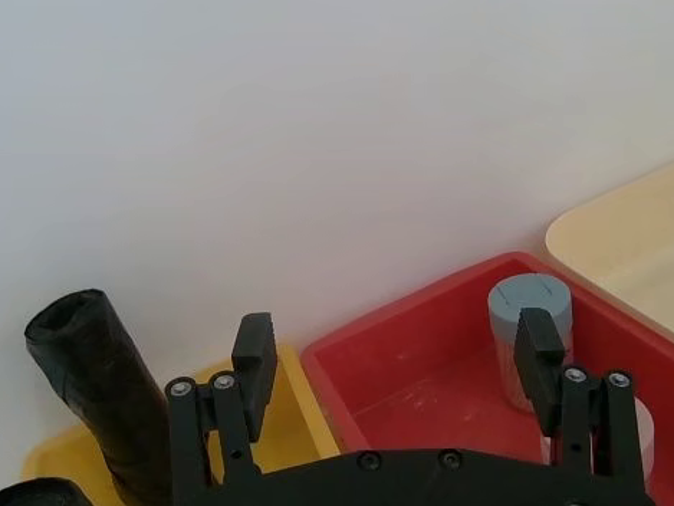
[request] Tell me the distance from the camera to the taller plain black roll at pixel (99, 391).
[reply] around 30.5 cm
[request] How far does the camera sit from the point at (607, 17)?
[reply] around 39.5 cm
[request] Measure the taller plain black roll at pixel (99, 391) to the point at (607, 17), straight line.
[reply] around 40.9 cm
